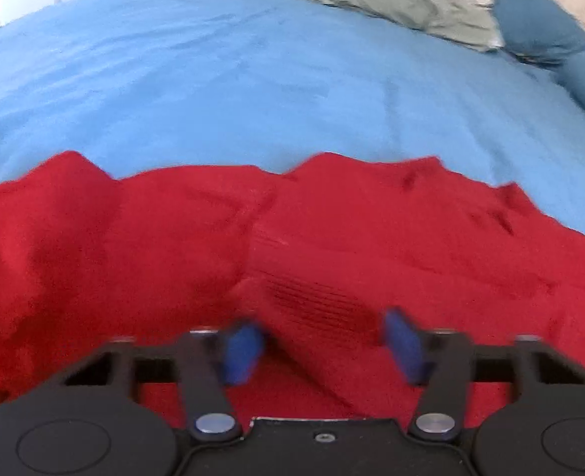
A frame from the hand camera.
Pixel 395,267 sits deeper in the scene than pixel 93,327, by 4.1 cm.
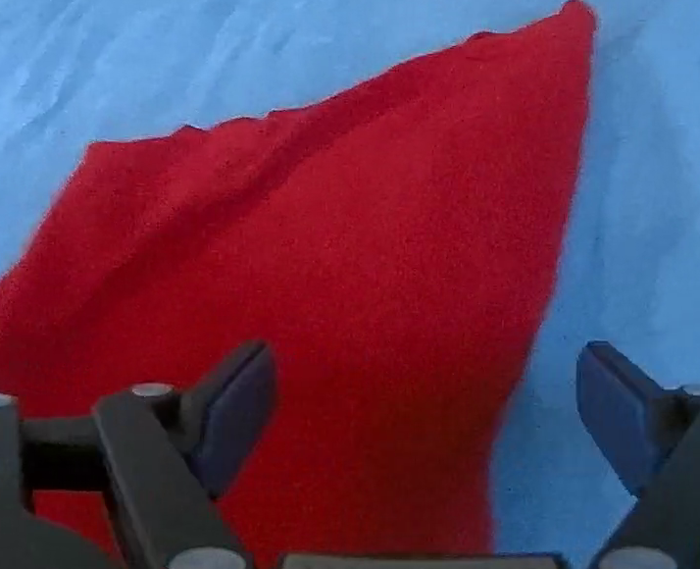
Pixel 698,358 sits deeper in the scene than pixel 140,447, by 11.6 cm.
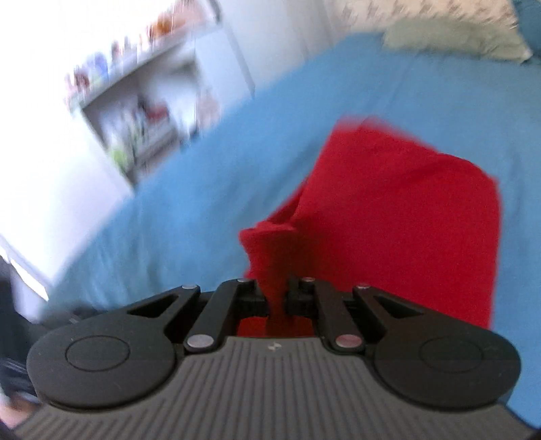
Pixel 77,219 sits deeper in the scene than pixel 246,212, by 58.7 cm.
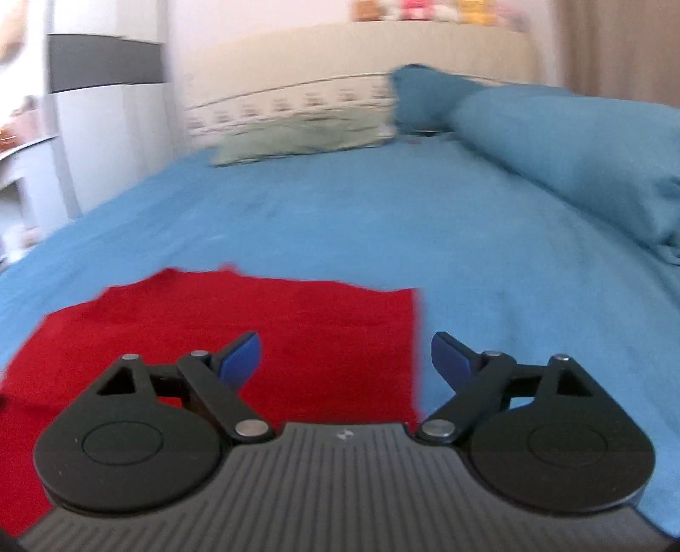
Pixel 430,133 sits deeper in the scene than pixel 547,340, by 93.9 cm.
